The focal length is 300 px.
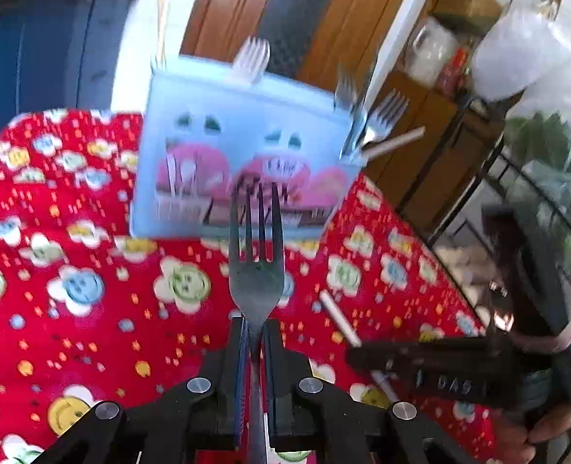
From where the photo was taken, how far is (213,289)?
203mm

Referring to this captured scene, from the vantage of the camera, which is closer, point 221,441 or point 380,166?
point 221,441

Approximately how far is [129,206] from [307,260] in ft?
0.56

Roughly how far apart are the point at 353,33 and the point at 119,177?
4.420 feet

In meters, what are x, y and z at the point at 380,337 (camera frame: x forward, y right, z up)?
(0.238, 0.083, -0.090)

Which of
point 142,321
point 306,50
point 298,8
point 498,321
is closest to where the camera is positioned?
point 142,321

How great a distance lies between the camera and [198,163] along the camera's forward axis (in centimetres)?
19.3

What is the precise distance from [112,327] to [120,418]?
0.12m

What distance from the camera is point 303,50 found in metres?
1.21

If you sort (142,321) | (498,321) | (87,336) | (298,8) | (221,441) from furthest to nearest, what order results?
(298,8) > (498,321) > (142,321) > (87,336) > (221,441)

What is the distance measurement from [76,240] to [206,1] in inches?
50.84

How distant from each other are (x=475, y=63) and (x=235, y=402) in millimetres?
854

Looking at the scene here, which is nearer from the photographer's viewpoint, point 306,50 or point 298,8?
point 298,8

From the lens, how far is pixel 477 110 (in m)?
0.76

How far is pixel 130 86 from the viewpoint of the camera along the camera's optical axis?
117.0 cm

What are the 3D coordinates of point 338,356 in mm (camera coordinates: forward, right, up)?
(209, 42, -92)

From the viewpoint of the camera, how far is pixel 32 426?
0.09 metres

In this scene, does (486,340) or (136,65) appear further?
(136,65)

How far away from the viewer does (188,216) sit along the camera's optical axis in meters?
0.22

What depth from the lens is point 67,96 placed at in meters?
0.73

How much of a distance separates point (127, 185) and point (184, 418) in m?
0.27

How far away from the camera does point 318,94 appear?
0.845 ft

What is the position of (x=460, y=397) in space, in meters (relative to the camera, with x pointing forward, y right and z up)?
(0.115, 0.091, -0.081)
